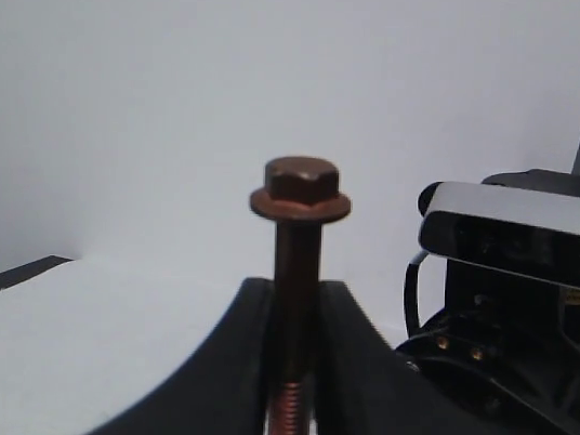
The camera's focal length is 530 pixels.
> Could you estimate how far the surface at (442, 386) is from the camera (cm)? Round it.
20
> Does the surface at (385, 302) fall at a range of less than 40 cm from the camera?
no
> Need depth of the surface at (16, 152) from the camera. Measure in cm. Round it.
85
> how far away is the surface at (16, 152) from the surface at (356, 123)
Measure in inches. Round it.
21
